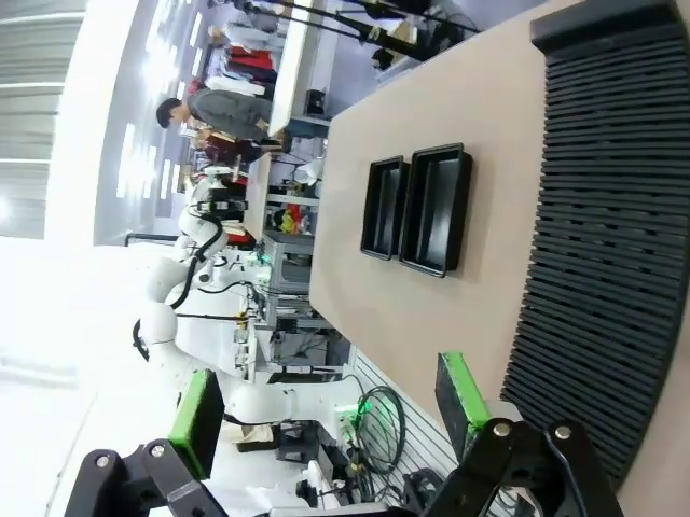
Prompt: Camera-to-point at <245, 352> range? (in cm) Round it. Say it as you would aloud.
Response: two hundred seventy-four centimetres

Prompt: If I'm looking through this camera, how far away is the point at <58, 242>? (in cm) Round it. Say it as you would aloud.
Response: three hundred forty centimetres

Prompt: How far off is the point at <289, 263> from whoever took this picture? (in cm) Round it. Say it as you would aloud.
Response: three hundred five centimetres

